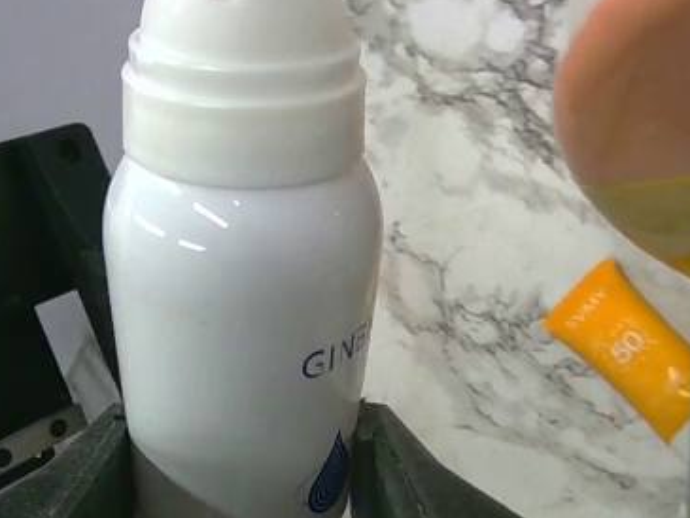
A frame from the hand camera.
Please verify whether the lens is less than 30 cm from the surface at (148, 418). Answer: yes
From this vantage point, how far off is the surface at (129, 339) (cm)? Answer: 11.0
Could you check which is nearer to the camera, the surface at (365, 458) or the surface at (586, 233)? Answer: surface at (365, 458)
What distance is the surface at (131, 118) from the camera at (cm)? Answer: 9.8
